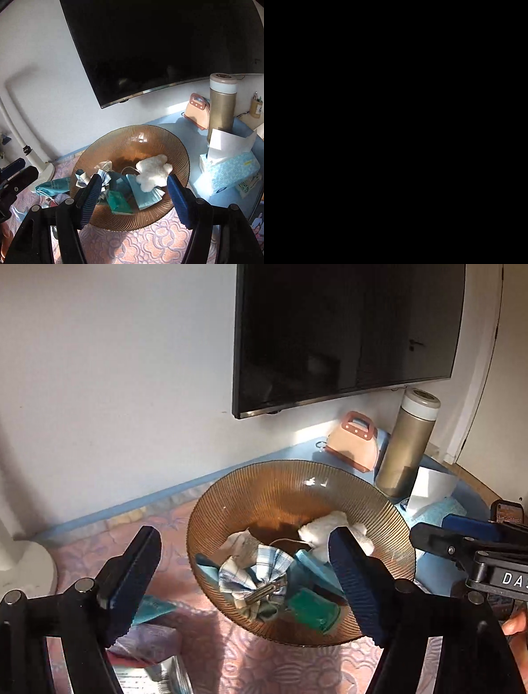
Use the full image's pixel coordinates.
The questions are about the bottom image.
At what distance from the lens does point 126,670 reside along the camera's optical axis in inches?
6.62

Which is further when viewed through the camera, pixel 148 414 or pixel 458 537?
pixel 148 414

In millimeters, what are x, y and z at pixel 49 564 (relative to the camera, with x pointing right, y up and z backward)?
(-280, -122, -267)

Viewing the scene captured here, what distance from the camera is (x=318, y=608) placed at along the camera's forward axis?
0.260 m

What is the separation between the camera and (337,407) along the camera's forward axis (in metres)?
0.636

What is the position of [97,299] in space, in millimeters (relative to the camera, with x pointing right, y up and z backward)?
(-195, 211, -227)

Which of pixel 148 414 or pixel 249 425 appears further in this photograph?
pixel 249 425

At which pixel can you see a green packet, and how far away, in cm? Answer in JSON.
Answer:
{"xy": [312, 610], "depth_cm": 25.9}

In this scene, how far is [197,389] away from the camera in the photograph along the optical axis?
0.390 metres

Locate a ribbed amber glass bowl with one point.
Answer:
(245, 490)

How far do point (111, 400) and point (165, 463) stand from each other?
0.143 metres

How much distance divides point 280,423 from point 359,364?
0.651 feet

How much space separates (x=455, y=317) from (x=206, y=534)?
3.337 feet

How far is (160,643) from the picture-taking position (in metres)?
0.225

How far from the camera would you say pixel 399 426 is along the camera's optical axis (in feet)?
1.390

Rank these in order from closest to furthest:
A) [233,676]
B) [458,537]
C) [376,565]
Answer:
[376,565] → [458,537] → [233,676]

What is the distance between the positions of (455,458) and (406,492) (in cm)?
229.7

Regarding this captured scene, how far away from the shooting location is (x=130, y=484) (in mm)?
402

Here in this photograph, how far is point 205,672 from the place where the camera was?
0.225 meters

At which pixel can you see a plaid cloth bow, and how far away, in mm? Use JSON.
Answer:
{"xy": [257, 572], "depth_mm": 275}

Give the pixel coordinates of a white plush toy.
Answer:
(327,530)
